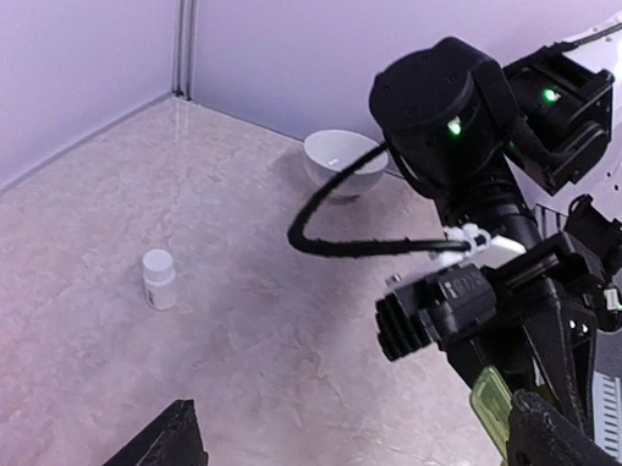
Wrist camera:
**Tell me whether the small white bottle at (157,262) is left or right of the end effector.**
Left

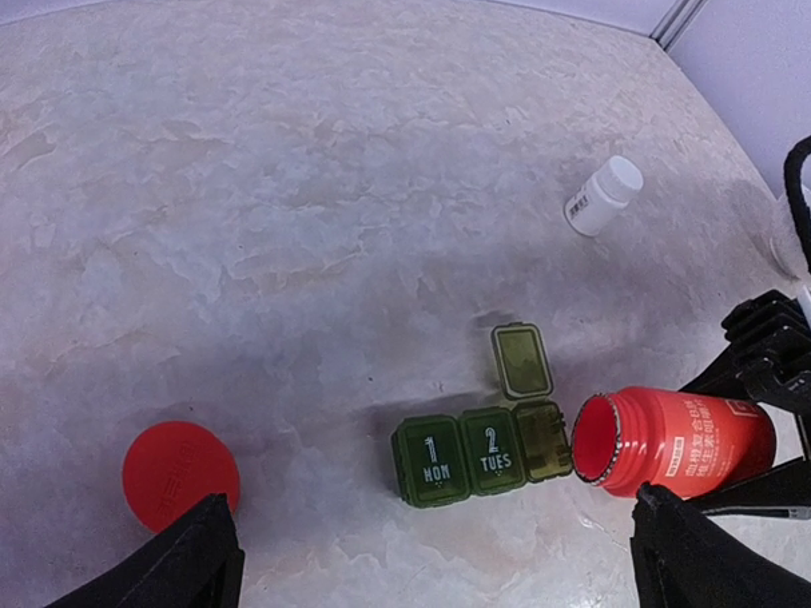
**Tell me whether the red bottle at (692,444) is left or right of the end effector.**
Right

